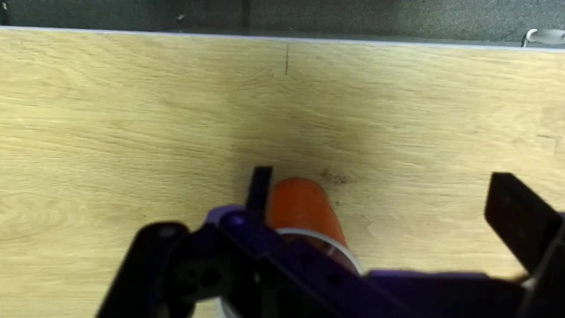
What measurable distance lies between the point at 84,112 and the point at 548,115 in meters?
0.405

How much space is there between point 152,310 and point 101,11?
4.405 feet

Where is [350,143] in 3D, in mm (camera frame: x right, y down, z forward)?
(61, -14, 354)

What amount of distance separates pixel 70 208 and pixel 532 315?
0.402 m

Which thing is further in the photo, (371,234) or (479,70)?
(371,234)

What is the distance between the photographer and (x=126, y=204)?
385mm

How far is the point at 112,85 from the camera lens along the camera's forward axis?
0.350 meters

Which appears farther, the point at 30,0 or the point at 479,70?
the point at 30,0

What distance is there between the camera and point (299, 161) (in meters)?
0.362

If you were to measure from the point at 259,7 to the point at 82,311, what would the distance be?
991mm

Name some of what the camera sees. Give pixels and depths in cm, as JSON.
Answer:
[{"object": "cup", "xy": [305, 212], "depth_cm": 28.6}]

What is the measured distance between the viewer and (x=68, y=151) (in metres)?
0.372

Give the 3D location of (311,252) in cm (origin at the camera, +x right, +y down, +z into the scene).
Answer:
(0.7, 2.3, 9.7)

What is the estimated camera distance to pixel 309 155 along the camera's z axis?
1.179ft

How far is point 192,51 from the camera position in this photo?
0.337 metres

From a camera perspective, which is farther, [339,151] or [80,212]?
[80,212]

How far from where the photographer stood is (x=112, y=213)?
1.276 feet

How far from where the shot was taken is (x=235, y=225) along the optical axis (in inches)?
4.40
